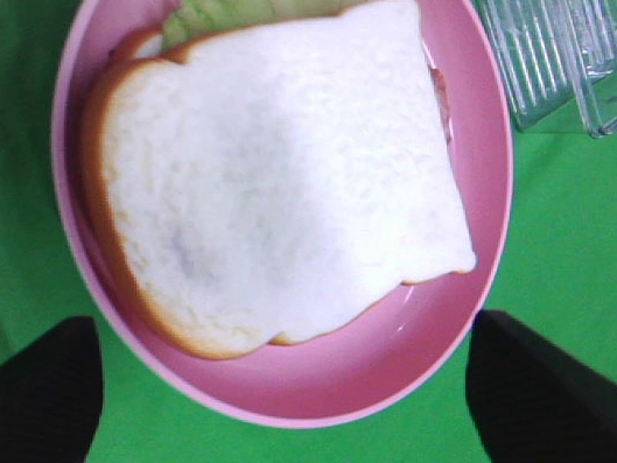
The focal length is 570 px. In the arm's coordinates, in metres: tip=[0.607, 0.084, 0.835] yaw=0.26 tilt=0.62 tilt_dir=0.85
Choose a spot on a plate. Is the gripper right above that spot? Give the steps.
Plate: at (334, 379)
Spot straight below the gripper: (180, 302)
Gap right in the picture ≈ 0.082 m
Gap up in the picture ≈ -0.046 m
Picture right, in the arm's axes = (cos(yaw), sin(yaw)) = (cos(0.26), sin(0.26)) = (0.966, 0.257)
Picture up, in the arm's axes = (-sin(yaw), cos(yaw)) = (-0.257, 0.966)
Move = gap right × picture right + gap up × picture up = 0.082 × (0.966, 0.257) + (-0.046) × (-0.257, 0.966) = (0.091, -0.023) m
Target = tip + move = (0.607, 0.084) + (0.091, -0.023) = (0.698, 0.061) m
Length of the move = √(0.091² + (-0.023)²) = 0.094 m
Lined up (within 0.02 m)? 0.094 ≥ 0.02, so no
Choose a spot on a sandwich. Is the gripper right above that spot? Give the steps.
Sandwich: at (266, 169)
Spot straight below the gripper: (180, 302)
Gap right in the picture ≈ 0.027 m
Gap up in the picture ≈ 0.040 m
Picture right, in the arm's axes = (cos(yaw), sin(yaw)) = (cos(0.26), sin(0.26)) = (0.966, 0.257)
Picture up, in the arm's axes = (-sin(yaw), cos(yaw)) = (-0.257, 0.966)
Move = gap right × picture right + gap up × picture up = 0.027 × (0.966, 0.257) + 0.040 × (-0.257, 0.966) = (0.016, 0.046) m
Target = tip + move = (0.607, 0.084) + (0.016, 0.046) = (0.623, 0.130) m
Length of the move = √(0.016² + 0.046²) = 0.049 m
Lined up (within 0.02 m)? 0.049 ≥ 0.02, so no
